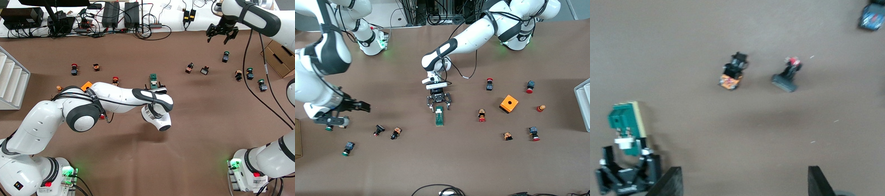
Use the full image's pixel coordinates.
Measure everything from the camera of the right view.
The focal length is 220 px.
how far till the fingertips are even with the load switch at (625, 122)
[meters] Leave out the unit. Answer: 0.293
In this picture, the load switch at (625, 122) is left of the gripper or right? Answer: left
